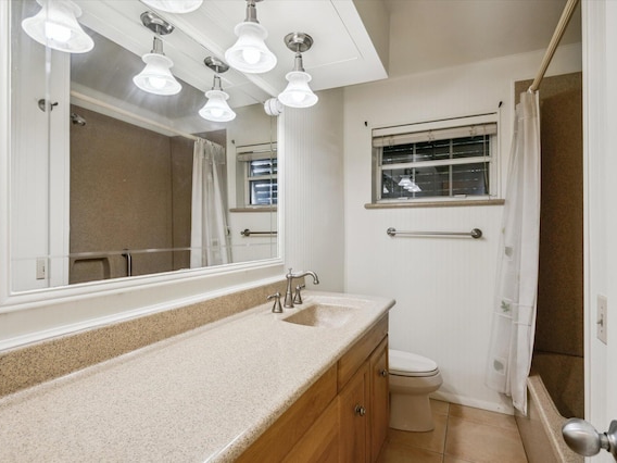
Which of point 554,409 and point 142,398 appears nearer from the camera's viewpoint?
point 142,398

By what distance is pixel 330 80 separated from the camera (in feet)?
5.93

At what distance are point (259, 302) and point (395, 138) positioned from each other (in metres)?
1.76

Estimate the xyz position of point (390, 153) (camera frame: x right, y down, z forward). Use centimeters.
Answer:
(69, -65, 258)

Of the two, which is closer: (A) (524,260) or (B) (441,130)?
(A) (524,260)

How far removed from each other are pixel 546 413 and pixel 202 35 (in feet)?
7.33

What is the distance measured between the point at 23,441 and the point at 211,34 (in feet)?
4.55

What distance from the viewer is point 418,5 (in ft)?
5.60

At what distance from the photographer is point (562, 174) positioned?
78.6 inches

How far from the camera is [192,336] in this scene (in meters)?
1.06

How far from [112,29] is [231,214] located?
80 cm

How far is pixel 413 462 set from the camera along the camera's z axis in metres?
1.67

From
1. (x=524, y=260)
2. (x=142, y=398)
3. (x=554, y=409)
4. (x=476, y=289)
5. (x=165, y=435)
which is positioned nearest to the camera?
(x=165, y=435)

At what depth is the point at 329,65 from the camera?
1635 mm

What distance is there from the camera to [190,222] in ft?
4.02

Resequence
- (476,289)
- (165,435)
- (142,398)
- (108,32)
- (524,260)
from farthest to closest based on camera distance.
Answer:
(476,289) → (524,260) → (108,32) → (142,398) → (165,435)

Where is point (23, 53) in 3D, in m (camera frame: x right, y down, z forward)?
(-0.68, -0.42, 0.75)

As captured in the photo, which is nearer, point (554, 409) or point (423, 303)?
point (554, 409)

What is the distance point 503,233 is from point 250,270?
5.26 feet

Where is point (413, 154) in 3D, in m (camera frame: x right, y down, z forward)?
(0.86, -0.63, 2.50)

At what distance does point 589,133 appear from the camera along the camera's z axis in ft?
2.54

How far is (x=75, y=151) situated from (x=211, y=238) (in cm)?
58

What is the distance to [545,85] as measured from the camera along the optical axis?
2032mm
